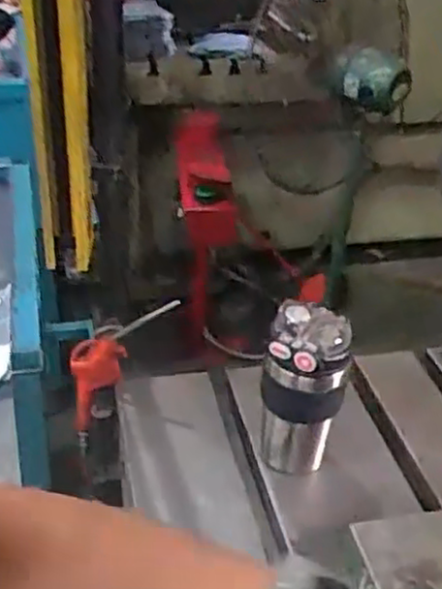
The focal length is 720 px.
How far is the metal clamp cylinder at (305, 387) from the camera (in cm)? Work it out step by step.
Edges: (321, 305), (281, 473)
Real size ≈ 17.5 cm
Size in the image = √((321 - 281)² + (473 - 305)²) = 173 px
Depth = focal length · real size / size in the image = 720 · 17.5 / 173 = 72.8 cm
